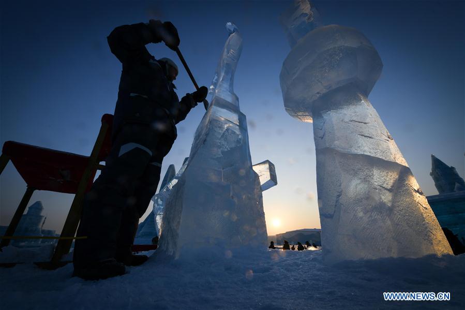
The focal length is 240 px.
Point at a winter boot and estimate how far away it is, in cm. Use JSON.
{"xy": [100, 270], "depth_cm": 119.7}
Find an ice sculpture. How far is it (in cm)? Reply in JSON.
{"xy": [216, 176], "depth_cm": 203.6}
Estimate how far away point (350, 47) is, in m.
1.740
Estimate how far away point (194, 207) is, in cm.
179.5
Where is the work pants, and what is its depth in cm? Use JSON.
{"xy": [121, 194], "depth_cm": 139.1}
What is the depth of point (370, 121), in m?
1.598
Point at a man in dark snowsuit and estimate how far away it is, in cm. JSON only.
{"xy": [131, 150], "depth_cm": 148.1}
